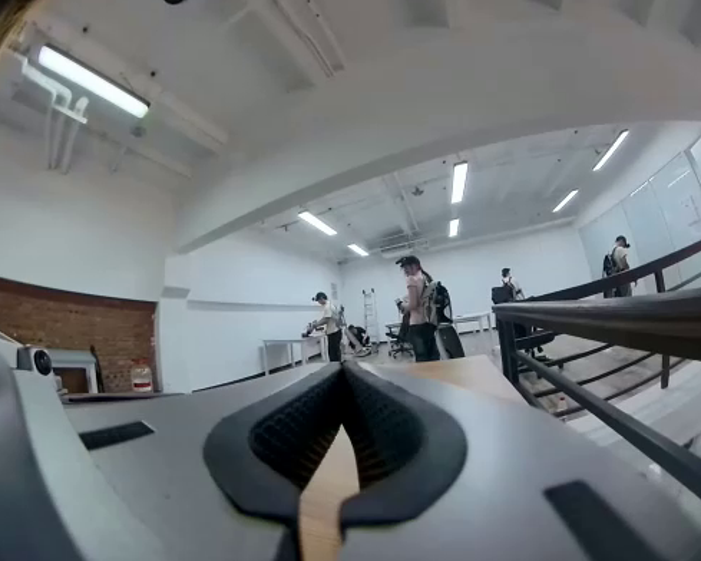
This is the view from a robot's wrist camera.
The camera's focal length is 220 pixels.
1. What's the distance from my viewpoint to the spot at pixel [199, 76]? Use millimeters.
1398 millimeters.
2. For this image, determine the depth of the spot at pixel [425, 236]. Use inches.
227.8 inches.
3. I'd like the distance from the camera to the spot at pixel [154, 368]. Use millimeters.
2208 millimeters.
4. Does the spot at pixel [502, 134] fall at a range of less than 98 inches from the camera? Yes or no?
Yes.
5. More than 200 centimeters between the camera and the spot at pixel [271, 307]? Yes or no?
Yes.
